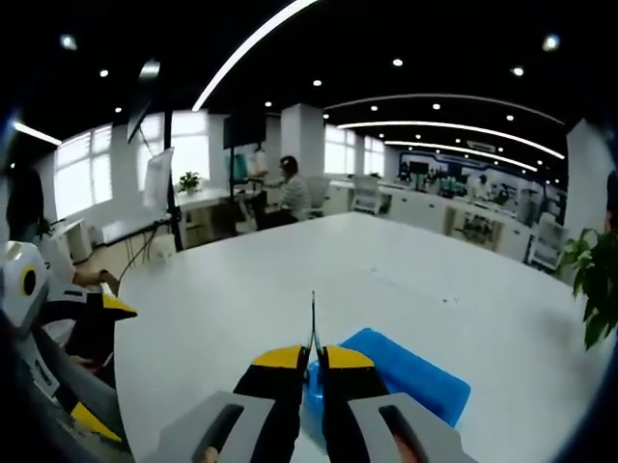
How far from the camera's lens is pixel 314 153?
4025mm

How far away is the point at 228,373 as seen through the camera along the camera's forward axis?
8.61 inches

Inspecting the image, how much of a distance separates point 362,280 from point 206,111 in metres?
4.781

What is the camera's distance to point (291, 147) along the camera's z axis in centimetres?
386.9

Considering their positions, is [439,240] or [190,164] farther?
[190,164]

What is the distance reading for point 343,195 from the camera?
10.436 feet

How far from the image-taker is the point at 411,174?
4.725m

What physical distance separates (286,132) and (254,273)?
4196mm

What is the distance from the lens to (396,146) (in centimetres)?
547.6

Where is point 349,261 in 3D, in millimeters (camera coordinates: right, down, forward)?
(103, 40, 550)

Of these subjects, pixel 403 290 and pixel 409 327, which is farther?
pixel 403 290

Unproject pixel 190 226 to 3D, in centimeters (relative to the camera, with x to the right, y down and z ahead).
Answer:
(-218.7, -38.2, 325.1)

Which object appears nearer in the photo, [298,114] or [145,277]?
[145,277]

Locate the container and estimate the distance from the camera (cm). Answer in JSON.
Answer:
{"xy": [410, 379], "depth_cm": 19.3}

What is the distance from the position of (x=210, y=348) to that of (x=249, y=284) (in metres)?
0.193

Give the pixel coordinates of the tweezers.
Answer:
(313, 333)

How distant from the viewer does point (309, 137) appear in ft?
12.449

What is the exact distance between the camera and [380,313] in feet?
1.139

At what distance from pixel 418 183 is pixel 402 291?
5323mm
